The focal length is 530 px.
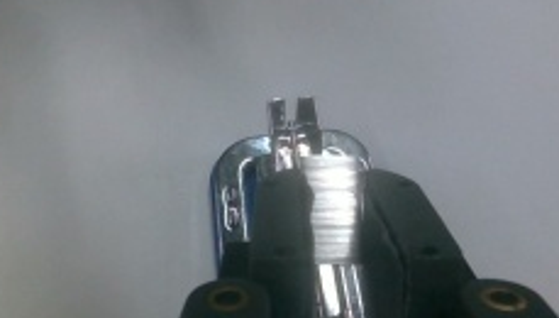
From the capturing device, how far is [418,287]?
2.80 inches

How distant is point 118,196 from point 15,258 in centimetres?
3.9

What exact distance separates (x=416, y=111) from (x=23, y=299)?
0.16 m

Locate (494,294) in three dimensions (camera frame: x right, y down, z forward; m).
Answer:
(0.028, 0.018, 0.067)

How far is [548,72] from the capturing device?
219mm

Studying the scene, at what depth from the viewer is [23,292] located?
0.569ft

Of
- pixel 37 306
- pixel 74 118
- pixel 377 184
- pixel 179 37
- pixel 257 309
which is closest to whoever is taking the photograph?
pixel 257 309

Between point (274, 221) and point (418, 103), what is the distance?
0.14 m

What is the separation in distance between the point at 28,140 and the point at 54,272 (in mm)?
57

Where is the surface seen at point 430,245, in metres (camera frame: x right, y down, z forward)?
(0.021, 0.012, 0.074)

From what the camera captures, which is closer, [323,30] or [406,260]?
[406,260]

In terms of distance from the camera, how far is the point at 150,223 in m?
0.19

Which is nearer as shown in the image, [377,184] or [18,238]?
[377,184]

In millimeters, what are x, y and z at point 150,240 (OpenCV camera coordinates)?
(-44, 28, 183)

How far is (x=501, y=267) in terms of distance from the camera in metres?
0.18

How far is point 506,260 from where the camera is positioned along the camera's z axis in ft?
0.58

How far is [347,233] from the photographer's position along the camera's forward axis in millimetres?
94

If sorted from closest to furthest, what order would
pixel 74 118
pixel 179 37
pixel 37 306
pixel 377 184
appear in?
1. pixel 377 184
2. pixel 37 306
3. pixel 74 118
4. pixel 179 37

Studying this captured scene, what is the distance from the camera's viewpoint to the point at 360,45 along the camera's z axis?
0.23m

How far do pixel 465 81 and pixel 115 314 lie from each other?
6.27 inches

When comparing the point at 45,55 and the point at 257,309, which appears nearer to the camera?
the point at 257,309

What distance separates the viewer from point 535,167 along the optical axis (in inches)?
7.72

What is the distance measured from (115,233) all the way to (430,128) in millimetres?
123
